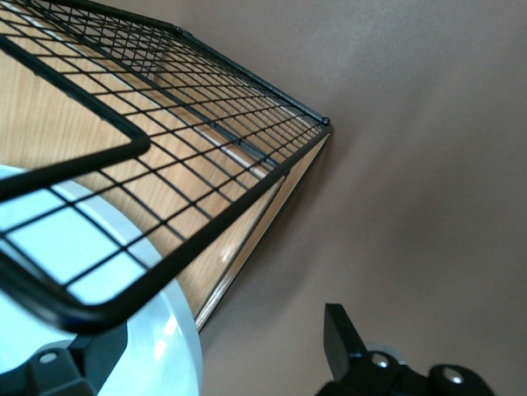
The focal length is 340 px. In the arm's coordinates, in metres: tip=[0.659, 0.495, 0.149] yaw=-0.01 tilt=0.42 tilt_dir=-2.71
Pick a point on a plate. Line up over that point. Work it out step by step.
Plate: at (58, 239)
Going straight down, the gripper lands at: (300, 209)
Offset right in the image ≈ -0.094 m
Offset up in the image ≈ 0.028 m (measured in the arm's xy plane; from this camera angle, the point appears below the landing spot)
Image right, in the arm's axes = (cos(yaw), sin(yaw)) = (cos(-0.01), sin(-0.01)) = (1.000, -0.010)
Image up, in the arm's axes = (-sin(yaw), cos(yaw)) = (0.010, 1.000)
Move = offset right × image right + offset up × image up = -0.094 × (1.000, -0.010) + 0.028 × (0.010, 1.000) = (-0.094, 0.029) m
Goal = tip + move = (0.659, 0.495) + (-0.094, 0.029) = (0.565, 0.524) m
Distance to move = √((-0.094)² + 0.029²) = 0.098 m
Lined up to begin with (within 0.02 m)? 0.098 ≥ 0.02, so no
